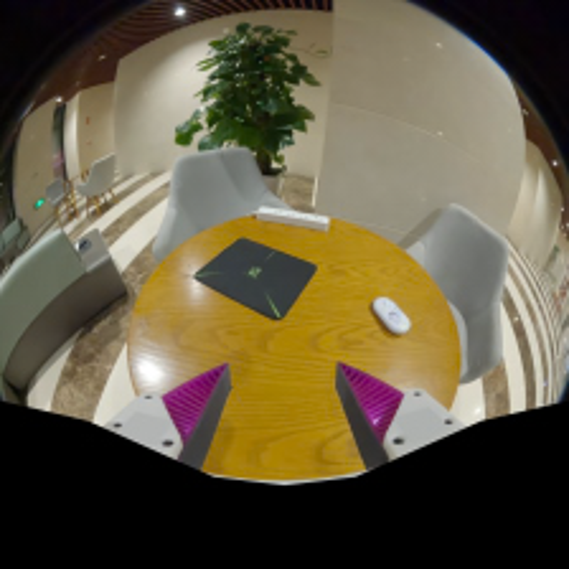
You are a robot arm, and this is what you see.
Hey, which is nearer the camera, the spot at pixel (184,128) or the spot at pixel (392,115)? The spot at pixel (392,115)
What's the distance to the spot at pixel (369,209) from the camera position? 1.091 meters
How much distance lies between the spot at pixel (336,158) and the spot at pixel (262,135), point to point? 0.718 meters
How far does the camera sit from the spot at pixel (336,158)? 0.935 meters
